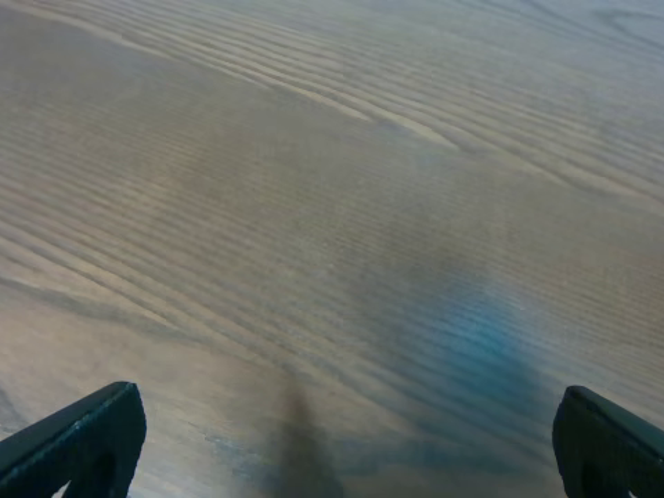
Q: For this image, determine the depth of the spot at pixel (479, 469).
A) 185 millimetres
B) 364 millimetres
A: A
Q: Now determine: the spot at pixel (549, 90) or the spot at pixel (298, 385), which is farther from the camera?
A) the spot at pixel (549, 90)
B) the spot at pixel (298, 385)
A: A
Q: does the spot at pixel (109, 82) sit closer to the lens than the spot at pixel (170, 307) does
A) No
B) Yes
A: A
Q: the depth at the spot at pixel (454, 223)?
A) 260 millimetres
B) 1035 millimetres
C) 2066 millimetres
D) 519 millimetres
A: A
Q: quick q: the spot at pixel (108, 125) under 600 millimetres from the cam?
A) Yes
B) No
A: A
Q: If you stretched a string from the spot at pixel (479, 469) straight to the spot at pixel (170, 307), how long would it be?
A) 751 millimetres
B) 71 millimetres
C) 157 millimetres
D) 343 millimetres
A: C
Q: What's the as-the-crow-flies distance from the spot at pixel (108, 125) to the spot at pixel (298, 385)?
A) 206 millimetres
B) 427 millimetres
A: A
